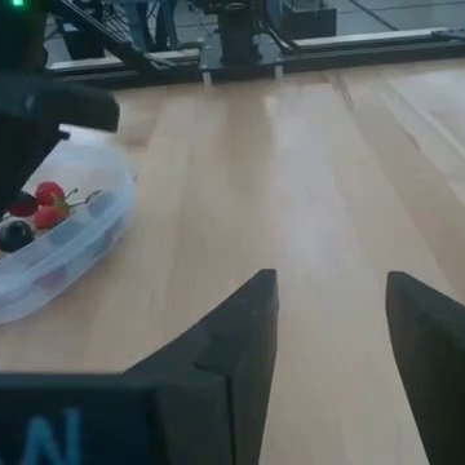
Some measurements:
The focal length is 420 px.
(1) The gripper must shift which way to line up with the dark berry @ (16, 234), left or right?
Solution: left
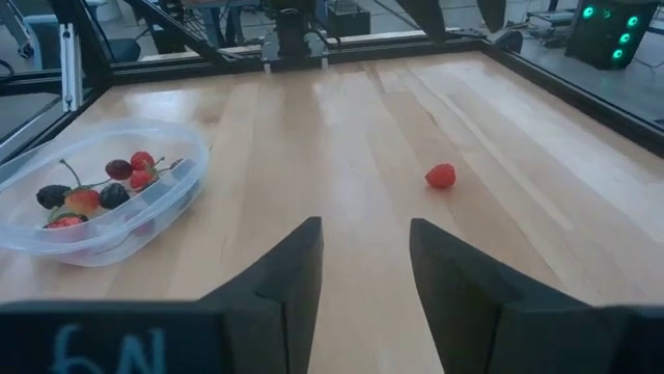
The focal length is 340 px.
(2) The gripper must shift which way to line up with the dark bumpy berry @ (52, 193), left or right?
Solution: left
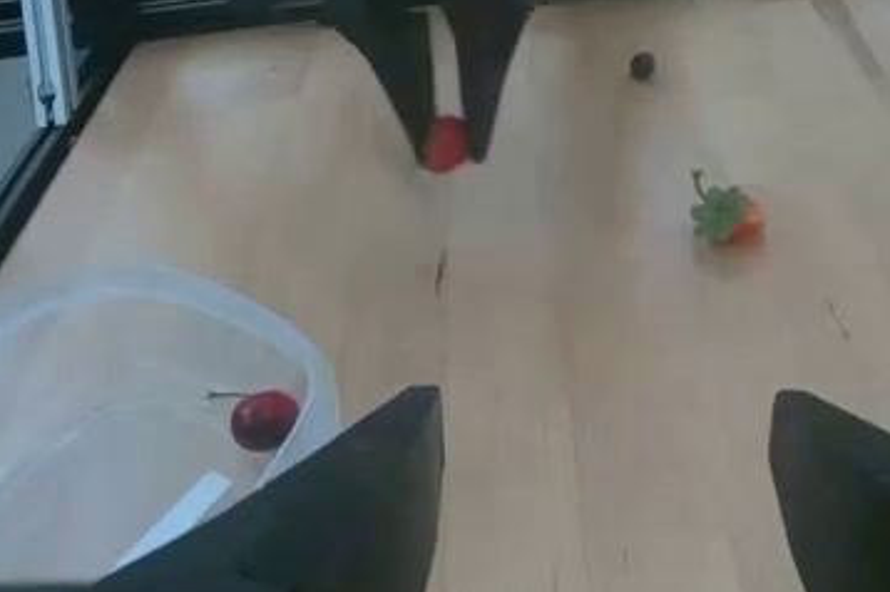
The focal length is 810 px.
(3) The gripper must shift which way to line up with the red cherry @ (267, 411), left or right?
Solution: left
